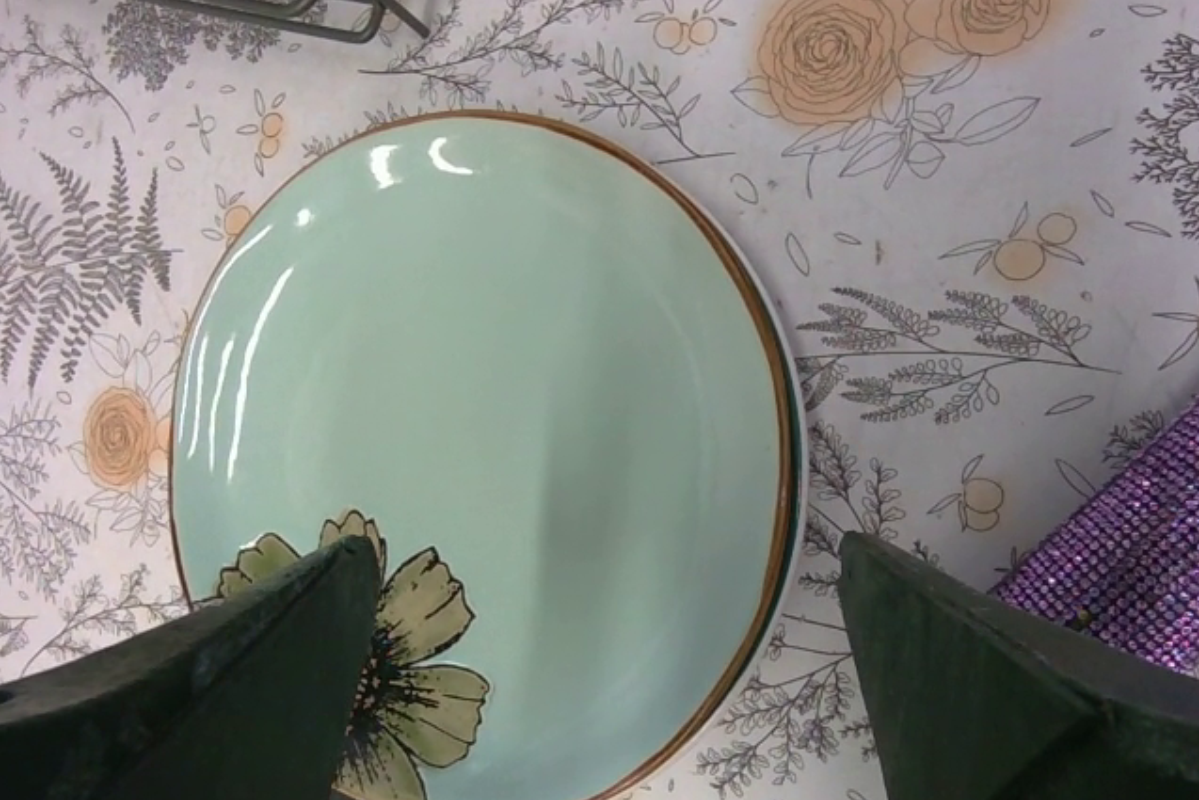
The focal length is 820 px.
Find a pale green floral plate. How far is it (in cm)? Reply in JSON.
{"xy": [488, 386], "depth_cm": 24.2}
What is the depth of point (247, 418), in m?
0.262
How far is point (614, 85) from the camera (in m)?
0.245
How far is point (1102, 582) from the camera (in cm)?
16.5
